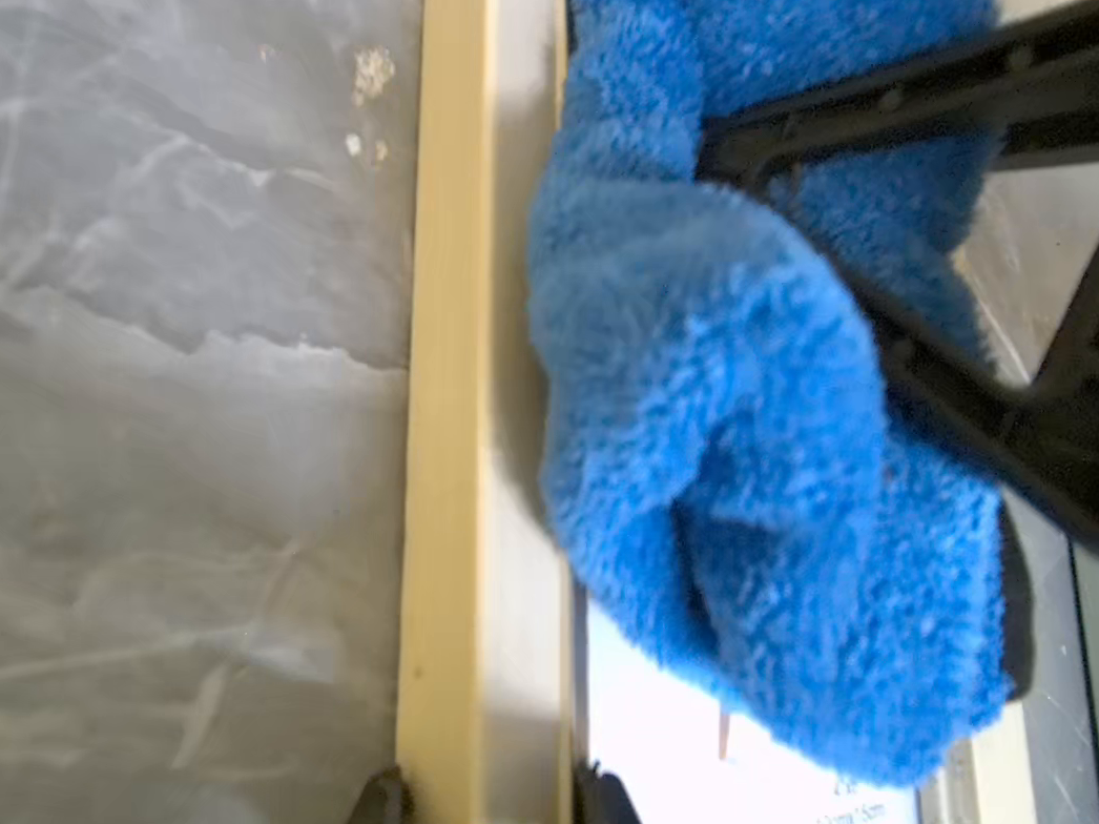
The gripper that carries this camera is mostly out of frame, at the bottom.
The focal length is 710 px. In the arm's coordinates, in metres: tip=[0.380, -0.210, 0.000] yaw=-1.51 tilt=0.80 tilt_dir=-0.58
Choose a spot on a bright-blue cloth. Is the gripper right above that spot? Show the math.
Bright-blue cloth: pixel (716, 375)
Spot straight below the gripper: (468, 820)
Offset right in the picture ≈ 0.008 m
Offset up in the picture ≈ 0.052 m
Picture right, in the arm's axes = (cos(yaw), sin(yaw)) = (cos(-1.51), sin(-1.51)) = (0.061, -0.998)
Picture up, in the arm's axes = (-sin(yaw), cos(yaw)) = (0.998, 0.061)
Move = offset right · picture right + offset up · picture up = 0.008 · (0.061, -0.998) + 0.052 · (0.998, 0.061) = (0.052, -0.005) m
New position = tip + move = (0.380, -0.210) + (0.052, -0.005) = (0.432, -0.215) m
Distance to move = √(0.052² + (-0.005)²) = 0.052 m
Lined up (within 0.02 m)? 0.052 ≥ 0.02, so no
